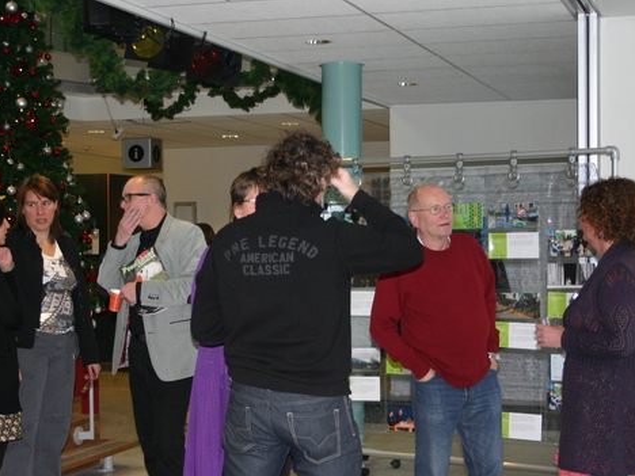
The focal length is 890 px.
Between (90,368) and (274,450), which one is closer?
(274,450)

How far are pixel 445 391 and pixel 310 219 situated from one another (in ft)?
4.30

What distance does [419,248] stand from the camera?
264 centimetres

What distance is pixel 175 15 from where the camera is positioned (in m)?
5.17

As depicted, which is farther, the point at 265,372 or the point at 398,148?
the point at 398,148

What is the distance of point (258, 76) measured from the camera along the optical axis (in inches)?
275

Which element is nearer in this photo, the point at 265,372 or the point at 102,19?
the point at 265,372

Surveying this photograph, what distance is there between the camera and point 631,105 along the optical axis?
5076 mm

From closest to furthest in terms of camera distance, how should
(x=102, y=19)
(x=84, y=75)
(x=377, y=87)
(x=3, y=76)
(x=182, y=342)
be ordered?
(x=182, y=342) < (x=102, y=19) < (x=3, y=76) < (x=377, y=87) < (x=84, y=75)

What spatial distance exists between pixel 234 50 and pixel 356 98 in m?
0.99

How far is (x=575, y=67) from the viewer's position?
6.76 meters

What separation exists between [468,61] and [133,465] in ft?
12.1

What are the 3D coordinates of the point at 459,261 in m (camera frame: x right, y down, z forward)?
(0.58, 0.09, 3.69)

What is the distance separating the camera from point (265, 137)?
1308 centimetres

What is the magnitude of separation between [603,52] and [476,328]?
227 centimetres

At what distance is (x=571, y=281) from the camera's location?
5.00 meters

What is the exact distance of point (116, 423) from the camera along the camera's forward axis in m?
7.39

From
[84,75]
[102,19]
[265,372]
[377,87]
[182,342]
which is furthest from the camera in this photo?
[84,75]

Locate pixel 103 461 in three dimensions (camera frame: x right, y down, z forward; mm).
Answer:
(-1422, 1490, 5889)

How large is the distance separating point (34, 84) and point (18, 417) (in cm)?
309

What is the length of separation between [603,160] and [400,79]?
94.4 inches

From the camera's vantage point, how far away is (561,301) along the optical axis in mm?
4991

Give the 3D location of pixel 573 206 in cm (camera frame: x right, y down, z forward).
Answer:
(141, -17, 499)
